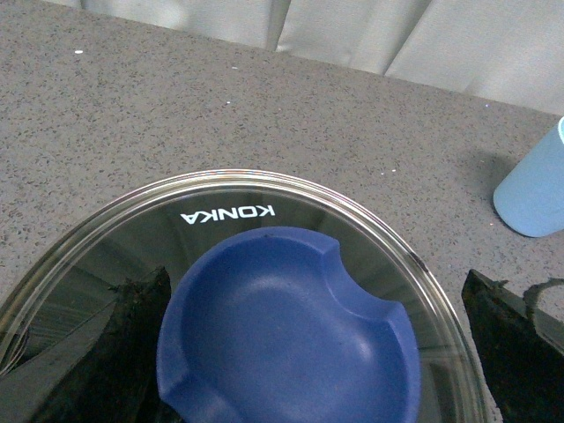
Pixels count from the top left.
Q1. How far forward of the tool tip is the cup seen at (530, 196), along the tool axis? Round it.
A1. 7 in.

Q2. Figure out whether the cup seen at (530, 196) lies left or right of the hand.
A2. Right.

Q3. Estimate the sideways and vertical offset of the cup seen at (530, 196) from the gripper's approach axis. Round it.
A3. 7 in to the right, 2 in down.

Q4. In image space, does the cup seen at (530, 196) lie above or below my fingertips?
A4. Above.

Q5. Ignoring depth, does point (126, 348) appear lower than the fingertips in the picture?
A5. Yes.

